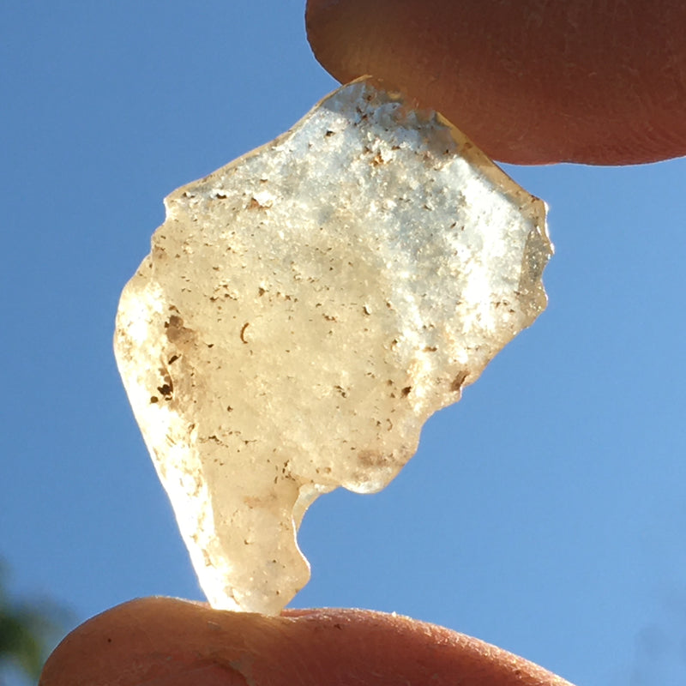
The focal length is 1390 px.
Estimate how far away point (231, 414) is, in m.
0.07
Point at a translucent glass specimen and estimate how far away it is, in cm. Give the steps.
Location: (316, 324)
Opposite edges: (183, 538), (449, 127)
Size in the image = √((449 − 183)² + (538 − 127)²) = 490 px
Physical size ≈ 2.6 cm
Distance from the camera = focal length × physical size / size in the image = 1390 × 2.6 / 490 = 7.4 cm
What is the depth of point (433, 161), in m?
0.07
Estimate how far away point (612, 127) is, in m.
0.07
